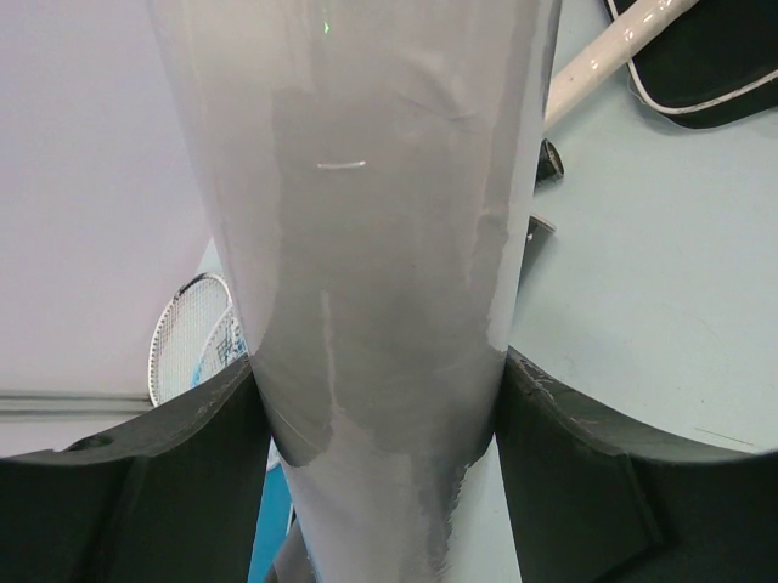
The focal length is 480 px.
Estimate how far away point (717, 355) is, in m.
0.269
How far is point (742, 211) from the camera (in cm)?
27.3
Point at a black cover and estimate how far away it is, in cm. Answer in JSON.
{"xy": [706, 69], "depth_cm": 28.2}
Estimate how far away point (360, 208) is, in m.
0.075
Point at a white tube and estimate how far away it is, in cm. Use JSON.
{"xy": [366, 132], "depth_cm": 6.9}
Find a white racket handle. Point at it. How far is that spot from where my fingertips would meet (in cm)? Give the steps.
Where the fingertips would meet: at (387, 351), depth: about 14.9 cm
White racket handle: at (563, 96), depth: about 32.5 cm
Forward = object depth - fingertip depth = 32.5 - 14.9 = 17.6 cm
Right of the fingertips: about 11.9 cm
Down from the fingertips: about -15.5 cm
Total distance = sqrt(forward^2 + right^2 + down^2) = sqrt(17.6^2 + 11.9^2 + (-15.5)^2) = 26.3 cm
